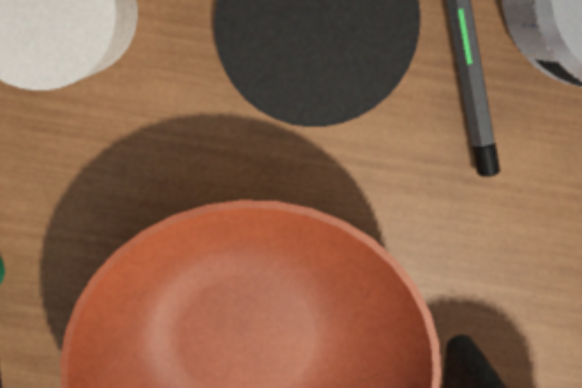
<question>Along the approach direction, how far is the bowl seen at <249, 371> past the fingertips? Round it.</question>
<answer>about 15 cm</answer>
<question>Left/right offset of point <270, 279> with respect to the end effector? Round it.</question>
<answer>right 2 cm</answer>
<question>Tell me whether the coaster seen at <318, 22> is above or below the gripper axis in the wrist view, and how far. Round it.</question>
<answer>up 5 cm</answer>
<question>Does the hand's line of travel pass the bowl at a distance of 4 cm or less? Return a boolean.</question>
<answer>false</answer>
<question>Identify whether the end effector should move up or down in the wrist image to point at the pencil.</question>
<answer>up</answer>
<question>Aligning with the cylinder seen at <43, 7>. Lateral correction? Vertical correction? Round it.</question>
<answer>left 6 cm; up 6 cm</answer>
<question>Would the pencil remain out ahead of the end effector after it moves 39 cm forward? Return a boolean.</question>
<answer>false</answer>
